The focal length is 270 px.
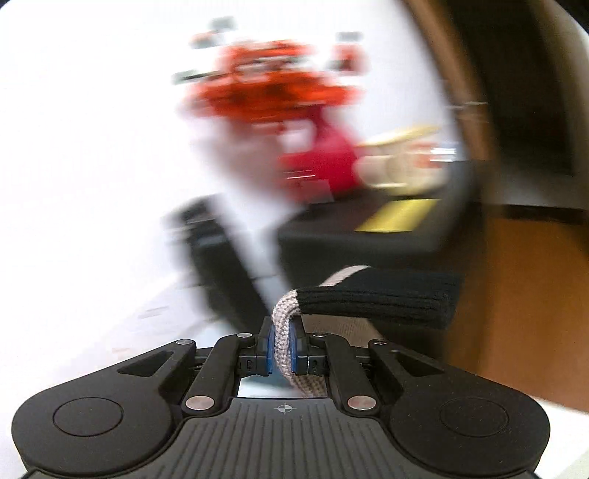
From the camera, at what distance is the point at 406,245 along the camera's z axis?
0.809ft

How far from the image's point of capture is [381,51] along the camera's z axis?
25.65 inches

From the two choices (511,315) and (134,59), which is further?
(511,315)

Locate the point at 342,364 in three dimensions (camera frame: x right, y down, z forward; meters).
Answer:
(0.017, 0.031, 0.072)

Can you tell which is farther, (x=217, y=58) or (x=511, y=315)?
(x=511, y=315)

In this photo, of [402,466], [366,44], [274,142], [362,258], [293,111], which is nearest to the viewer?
[402,466]

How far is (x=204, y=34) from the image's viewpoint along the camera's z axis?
381 mm

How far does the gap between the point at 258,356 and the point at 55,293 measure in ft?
1.34

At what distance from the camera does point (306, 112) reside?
38.5 cm

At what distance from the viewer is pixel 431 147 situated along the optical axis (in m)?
0.30

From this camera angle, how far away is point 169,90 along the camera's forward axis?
1.220 feet

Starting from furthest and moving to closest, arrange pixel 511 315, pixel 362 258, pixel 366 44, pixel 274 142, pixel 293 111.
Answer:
pixel 511 315 > pixel 366 44 > pixel 274 142 > pixel 293 111 > pixel 362 258

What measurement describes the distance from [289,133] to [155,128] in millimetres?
254

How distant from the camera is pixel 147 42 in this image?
330 mm

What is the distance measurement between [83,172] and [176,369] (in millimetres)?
402

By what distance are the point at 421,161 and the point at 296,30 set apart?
46.1 centimetres

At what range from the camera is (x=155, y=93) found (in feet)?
1.18

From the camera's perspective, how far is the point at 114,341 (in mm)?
370

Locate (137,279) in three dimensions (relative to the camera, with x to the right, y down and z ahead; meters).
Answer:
(-0.227, 0.038, 0.387)

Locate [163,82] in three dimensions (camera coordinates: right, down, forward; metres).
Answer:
(-0.199, -0.289, 0.364)

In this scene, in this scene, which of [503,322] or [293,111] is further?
[503,322]

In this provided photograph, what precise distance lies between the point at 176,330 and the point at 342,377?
0.42 m

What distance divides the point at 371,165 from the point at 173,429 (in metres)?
0.35
